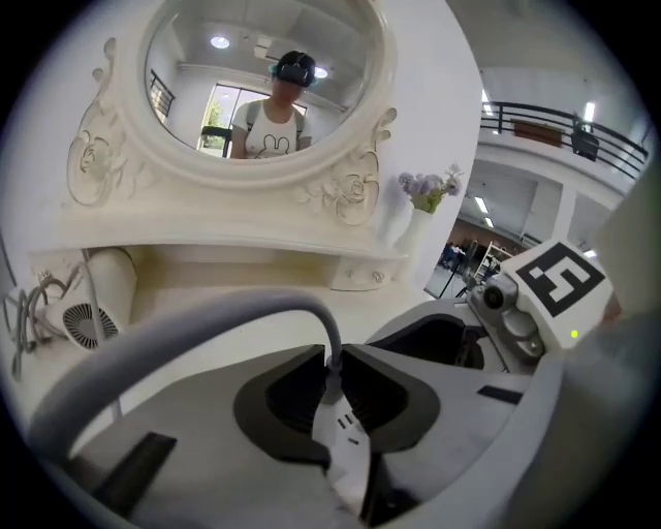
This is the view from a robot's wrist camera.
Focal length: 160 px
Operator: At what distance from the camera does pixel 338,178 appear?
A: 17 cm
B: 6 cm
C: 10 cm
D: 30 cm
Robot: D
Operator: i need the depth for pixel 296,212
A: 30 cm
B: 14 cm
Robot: A
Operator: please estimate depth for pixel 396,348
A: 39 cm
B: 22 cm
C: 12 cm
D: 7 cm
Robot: C
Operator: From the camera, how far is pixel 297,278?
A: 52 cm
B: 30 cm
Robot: B
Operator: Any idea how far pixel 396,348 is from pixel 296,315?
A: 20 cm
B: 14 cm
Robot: B
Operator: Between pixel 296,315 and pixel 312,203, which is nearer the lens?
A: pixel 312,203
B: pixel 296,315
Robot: B
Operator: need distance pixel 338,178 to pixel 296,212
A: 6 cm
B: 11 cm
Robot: B
